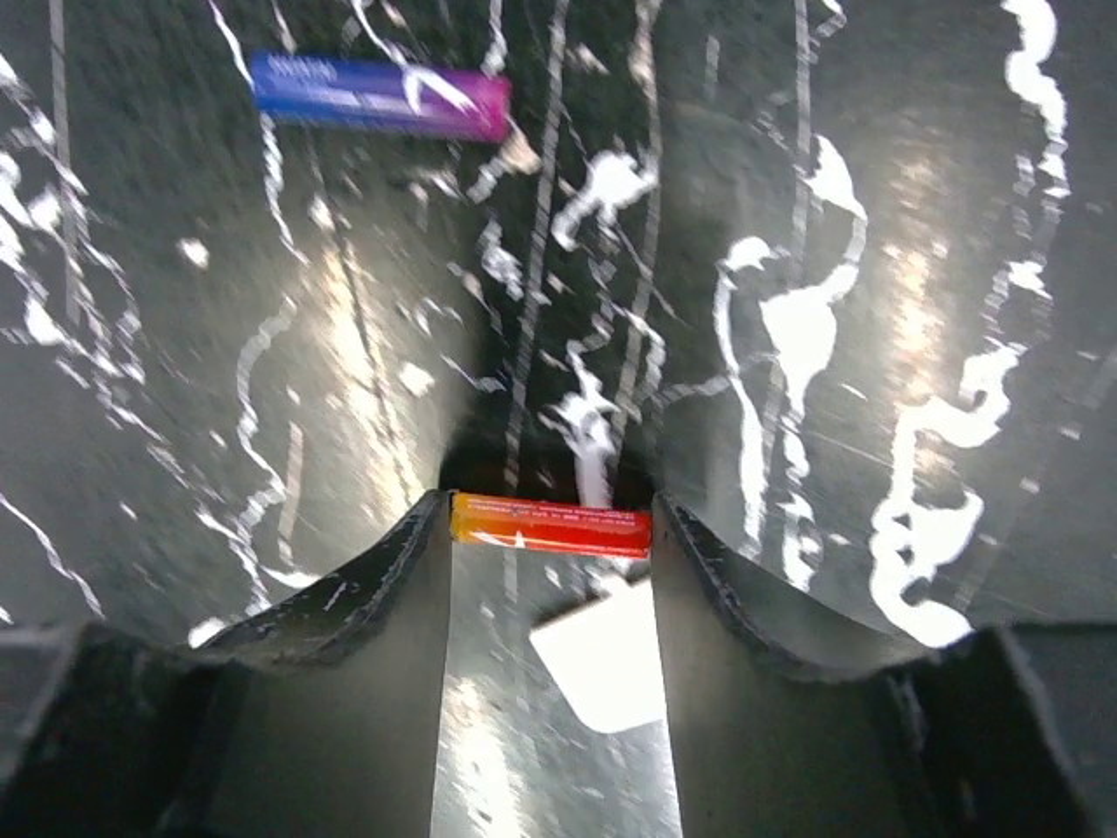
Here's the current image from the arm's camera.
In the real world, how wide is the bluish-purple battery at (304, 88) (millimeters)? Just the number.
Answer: 11
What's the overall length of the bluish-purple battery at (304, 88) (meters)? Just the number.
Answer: 0.043
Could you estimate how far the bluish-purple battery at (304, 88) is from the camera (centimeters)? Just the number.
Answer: 11.4
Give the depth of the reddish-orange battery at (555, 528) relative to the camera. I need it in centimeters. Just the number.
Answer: 14.8
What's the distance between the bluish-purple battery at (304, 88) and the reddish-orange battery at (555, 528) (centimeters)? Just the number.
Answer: 9.6
